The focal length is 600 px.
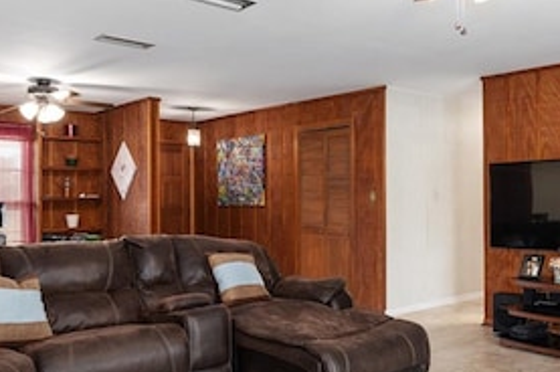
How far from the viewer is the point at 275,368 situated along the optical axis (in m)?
3.67

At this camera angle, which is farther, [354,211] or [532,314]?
[354,211]

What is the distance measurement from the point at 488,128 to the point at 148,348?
12.7 ft

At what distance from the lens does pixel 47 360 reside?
3.30m

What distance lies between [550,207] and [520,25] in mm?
1652

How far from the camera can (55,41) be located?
15.7 feet

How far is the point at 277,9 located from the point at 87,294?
7.28 feet

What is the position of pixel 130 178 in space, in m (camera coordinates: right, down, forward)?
(-1.77, -0.08, 7.45)

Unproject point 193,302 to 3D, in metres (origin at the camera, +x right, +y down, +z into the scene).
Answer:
(-0.57, 0.78, 4.10)

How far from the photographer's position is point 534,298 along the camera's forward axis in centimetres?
498

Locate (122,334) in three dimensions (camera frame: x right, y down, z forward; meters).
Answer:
(-0.91, 0.88, 3.62)

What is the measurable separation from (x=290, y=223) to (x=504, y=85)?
10.2 feet

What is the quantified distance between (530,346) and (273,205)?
12.8ft

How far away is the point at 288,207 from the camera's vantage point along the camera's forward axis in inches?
298

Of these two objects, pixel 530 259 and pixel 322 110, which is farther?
pixel 322 110

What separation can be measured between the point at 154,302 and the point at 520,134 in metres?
3.61

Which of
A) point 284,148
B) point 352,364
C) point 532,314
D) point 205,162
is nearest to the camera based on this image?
point 352,364

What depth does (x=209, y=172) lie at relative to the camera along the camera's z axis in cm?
920

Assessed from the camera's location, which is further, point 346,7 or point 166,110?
point 166,110

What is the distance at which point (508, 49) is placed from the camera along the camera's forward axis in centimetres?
473

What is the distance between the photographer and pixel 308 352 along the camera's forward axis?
346 centimetres

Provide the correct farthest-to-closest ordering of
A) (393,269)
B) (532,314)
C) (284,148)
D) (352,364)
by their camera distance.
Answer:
1. (284,148)
2. (393,269)
3. (532,314)
4. (352,364)

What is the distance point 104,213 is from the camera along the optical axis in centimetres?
829
